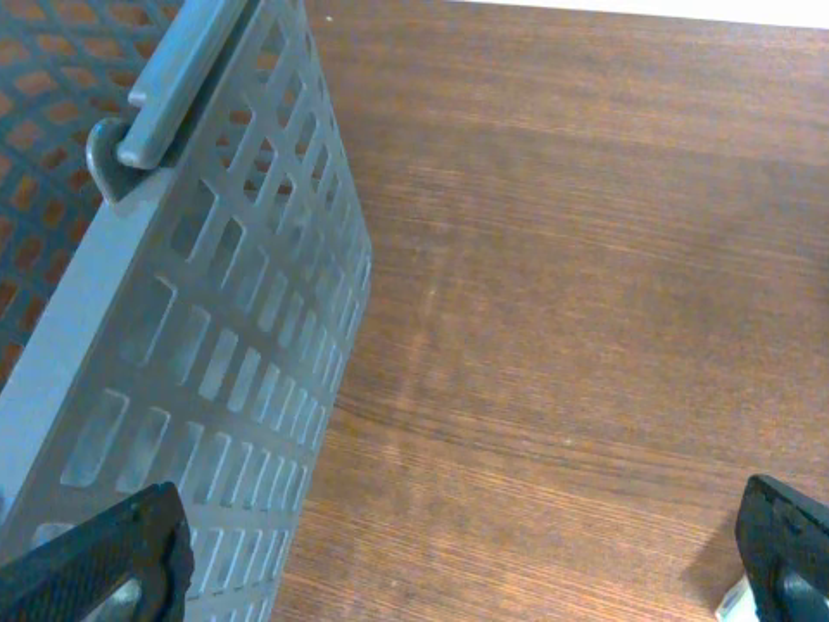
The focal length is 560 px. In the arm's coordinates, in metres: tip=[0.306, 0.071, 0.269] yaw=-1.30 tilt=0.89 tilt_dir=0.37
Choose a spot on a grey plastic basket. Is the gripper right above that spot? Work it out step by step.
Grey plastic basket: at (171, 387)
Spot straight below the gripper: (520, 554)
Error right in the picture ~ -0.109 m
Error up in the picture ~ 0.046 m
Picture right, in the arm's axes = (cos(yaw), sin(yaw)) = (cos(-1.30), sin(-1.30)) = (0.267, -0.964)
Picture up, in the arm's axes = (-sin(yaw), cos(yaw)) = (0.964, 0.267)
Move = error right * picture right + error up * picture up = -0.109 * (0.267, -0.964) + 0.046 * (0.964, 0.267) = (0.015, 0.117) m
Target = tip + move = (0.306, 0.071) + (0.015, 0.117) = (0.321, 0.188) m
Distance to move = sqrt(0.015**2 + 0.117**2) = 0.118 m
Lined up (within 0.02 m)? 0.118 >= 0.02, so no
